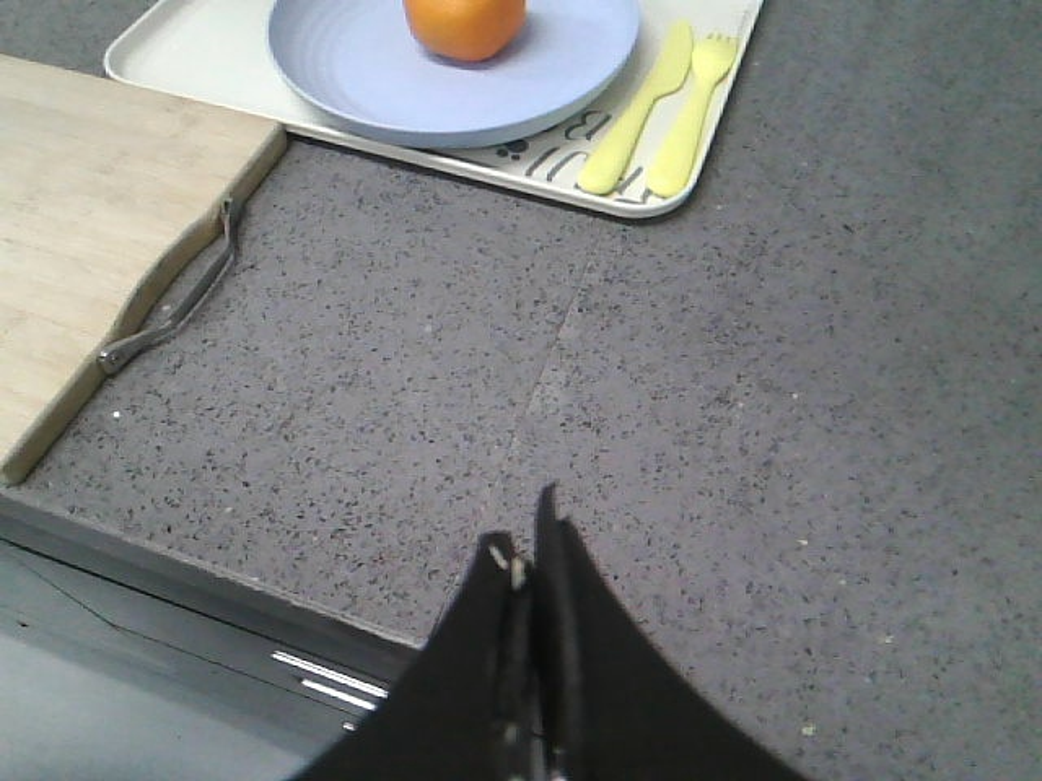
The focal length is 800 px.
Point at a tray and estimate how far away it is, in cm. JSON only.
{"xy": [201, 49], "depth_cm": 52.5}
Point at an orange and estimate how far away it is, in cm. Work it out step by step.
Location: (468, 31)
Edges: (411, 30), (520, 30)
Size in the image = 520 - 411 = 109 px
Physical size ≈ 6.5 cm
Depth = focal length * physical size / size in the image = 800 * 6.5 / 109 = 47.7 cm
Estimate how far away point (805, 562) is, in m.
0.324
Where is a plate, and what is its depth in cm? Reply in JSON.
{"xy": [349, 56], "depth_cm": 51.8}
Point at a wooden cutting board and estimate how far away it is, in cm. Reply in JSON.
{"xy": [118, 171], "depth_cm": 44.1}
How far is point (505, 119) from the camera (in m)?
0.478
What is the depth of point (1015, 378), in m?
0.371
